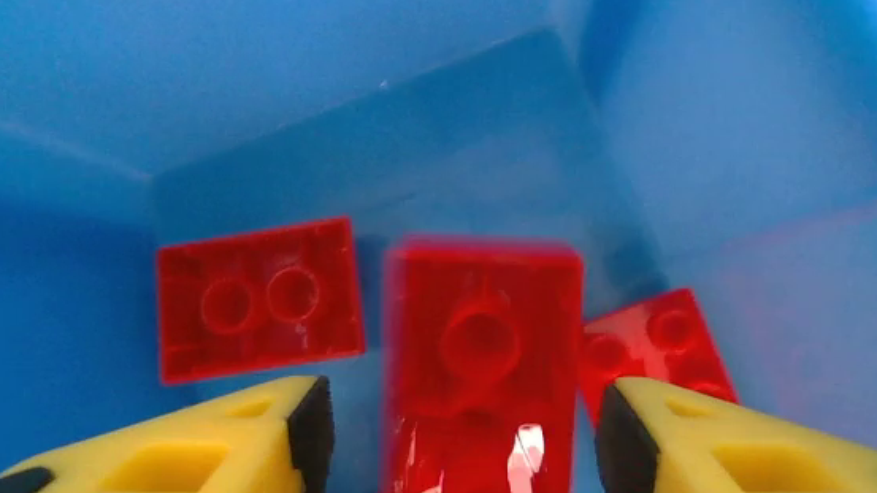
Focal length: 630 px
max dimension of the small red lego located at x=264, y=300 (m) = 0.047
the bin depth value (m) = 0.116
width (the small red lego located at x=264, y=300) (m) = 0.031
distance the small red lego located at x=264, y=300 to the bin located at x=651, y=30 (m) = 0.102
